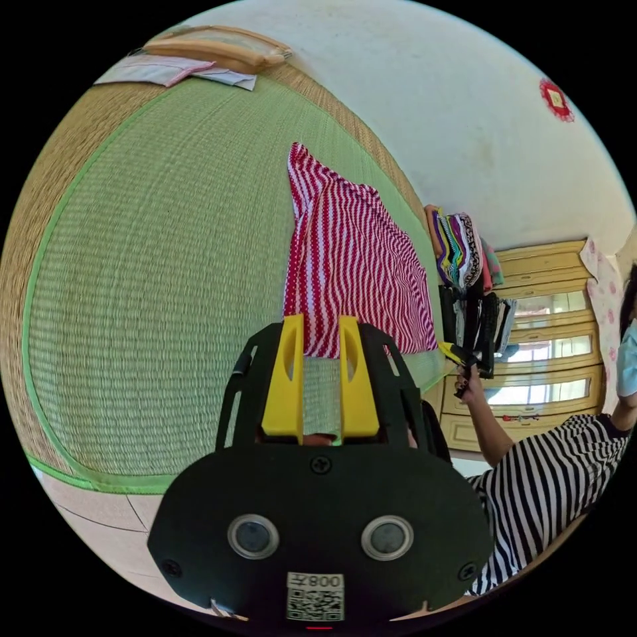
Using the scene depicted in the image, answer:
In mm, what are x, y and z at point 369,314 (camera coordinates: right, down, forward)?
(84, -20, 328)

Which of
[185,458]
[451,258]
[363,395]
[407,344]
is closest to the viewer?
[363,395]

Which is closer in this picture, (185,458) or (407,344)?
(185,458)

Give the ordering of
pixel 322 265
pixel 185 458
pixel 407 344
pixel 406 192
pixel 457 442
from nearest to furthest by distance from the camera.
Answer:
pixel 185 458, pixel 322 265, pixel 407 344, pixel 406 192, pixel 457 442

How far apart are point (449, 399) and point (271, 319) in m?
2.064

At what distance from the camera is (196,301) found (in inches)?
5.63

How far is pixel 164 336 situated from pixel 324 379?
0.191 metres

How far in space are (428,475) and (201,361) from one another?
6.83 inches

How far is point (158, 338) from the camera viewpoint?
11.6 centimetres

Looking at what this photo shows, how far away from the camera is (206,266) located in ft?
0.496

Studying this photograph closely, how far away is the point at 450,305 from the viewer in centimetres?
105.7

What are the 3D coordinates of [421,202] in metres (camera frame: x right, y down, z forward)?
(0.669, -0.840, 0.995)

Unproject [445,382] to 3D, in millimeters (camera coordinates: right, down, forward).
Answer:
(1238, 575, 1584)

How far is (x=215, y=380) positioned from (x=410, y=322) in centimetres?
46.6

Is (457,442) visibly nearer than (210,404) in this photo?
No

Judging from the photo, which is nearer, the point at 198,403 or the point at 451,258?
the point at 198,403

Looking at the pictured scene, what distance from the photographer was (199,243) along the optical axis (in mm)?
145

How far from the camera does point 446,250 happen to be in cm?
97.3

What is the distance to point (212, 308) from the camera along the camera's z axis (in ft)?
0.504

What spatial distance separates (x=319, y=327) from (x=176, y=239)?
190 millimetres

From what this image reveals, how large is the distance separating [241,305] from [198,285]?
0.152 feet

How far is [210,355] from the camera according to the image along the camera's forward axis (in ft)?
0.486

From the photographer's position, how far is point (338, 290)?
27.1 centimetres
